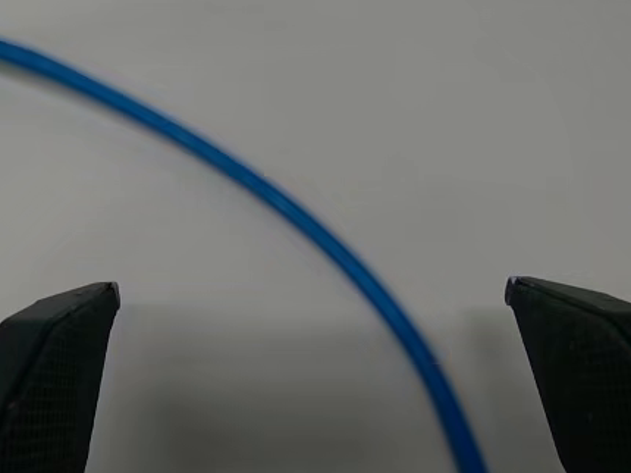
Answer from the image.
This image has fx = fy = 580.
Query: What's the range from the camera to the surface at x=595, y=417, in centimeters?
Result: 8.0 centimeters
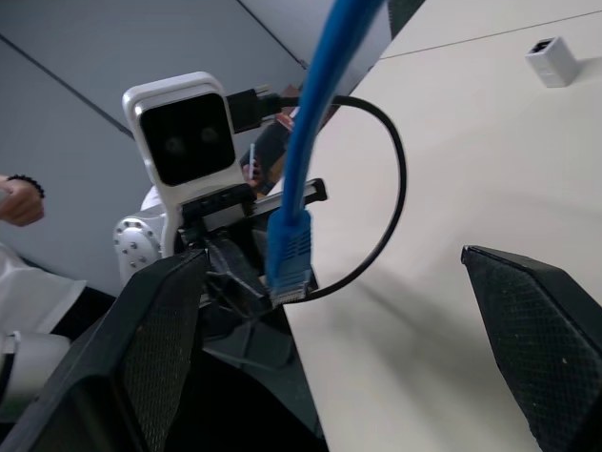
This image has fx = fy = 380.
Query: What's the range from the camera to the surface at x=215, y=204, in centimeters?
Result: 18.3 centimeters
